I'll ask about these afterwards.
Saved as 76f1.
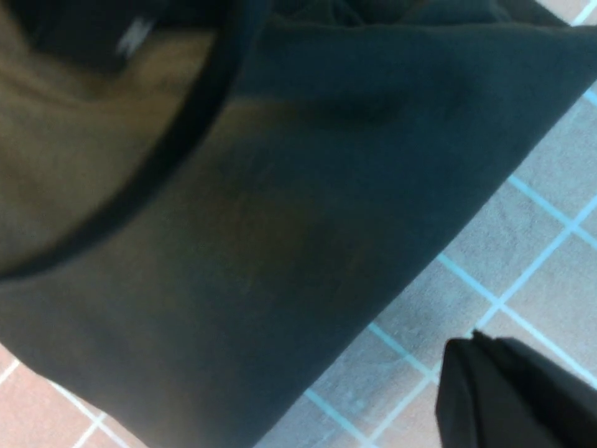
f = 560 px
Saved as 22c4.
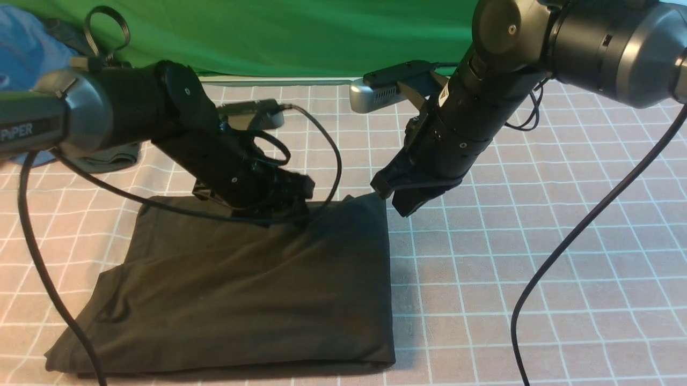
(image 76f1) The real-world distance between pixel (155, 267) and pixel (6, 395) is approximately 10.9 centimeters.
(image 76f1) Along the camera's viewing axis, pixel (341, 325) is 21.9 centimeters out.
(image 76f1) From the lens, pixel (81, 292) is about 23.0 centimeters away.
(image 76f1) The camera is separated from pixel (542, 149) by 21.6 centimeters.
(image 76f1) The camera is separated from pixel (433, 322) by 22.7 centimeters.
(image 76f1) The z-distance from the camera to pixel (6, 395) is 25.9 centimeters.
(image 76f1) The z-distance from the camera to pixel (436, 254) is 21.5 centimeters.
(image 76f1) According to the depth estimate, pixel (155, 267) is 22.1 centimeters from the camera.
